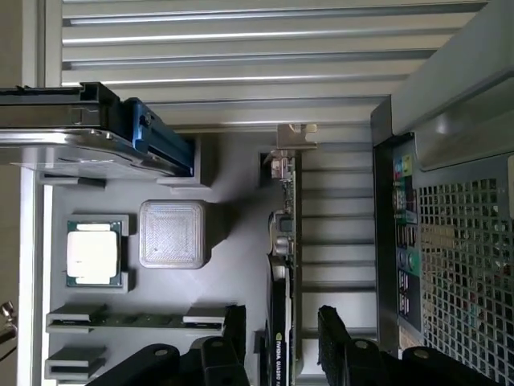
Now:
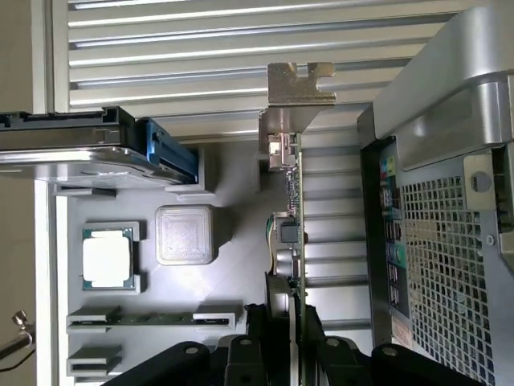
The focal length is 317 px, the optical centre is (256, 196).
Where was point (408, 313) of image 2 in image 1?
[420, 325]
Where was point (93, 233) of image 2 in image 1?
[79, 226]
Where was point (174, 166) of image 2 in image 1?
[166, 155]
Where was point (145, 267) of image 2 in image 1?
[134, 264]
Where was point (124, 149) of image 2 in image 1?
[105, 133]
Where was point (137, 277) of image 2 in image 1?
[125, 274]
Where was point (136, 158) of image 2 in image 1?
[120, 143]
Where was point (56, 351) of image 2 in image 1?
[39, 350]
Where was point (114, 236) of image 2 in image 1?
[101, 229]
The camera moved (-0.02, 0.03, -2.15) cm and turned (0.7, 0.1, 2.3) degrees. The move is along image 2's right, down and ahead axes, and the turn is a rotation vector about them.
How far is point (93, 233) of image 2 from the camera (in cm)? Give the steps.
In image 1: (79, 226)
Lens distortion: small
Without the rotation = (79, 226) rotated by (-0.7, -0.1, -2.3) degrees = (79, 237)
Disparity in x = 79 - 93 = -14 px
Pixels from centre = 79 - 256 = -177 px
Depth = (focal length * move right - pixels from centre * move ahead) / disparity = (317 * (-0.02) - (-177) * (-2.15)) / (-14) = (-6.34 - 380.55) / (-14) = -386.89 / (-14) = 27.6 cm
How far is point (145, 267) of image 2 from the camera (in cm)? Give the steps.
In image 1: (134, 264)
Lens distortion: small
Without the rotation = (134, 264) rotated by (-0.7, -0.1, -2.3) degrees = (136, 273)
Disparity in x = 136 - 145 = -9 px, too small to triangulate
Depth ≈ 29.3 cm
